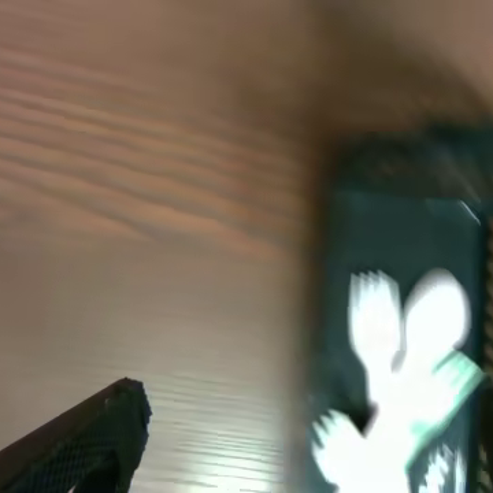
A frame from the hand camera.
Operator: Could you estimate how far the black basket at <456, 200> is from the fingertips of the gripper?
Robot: ~8.7 inches
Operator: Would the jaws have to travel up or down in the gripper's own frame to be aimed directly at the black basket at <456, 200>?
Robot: down
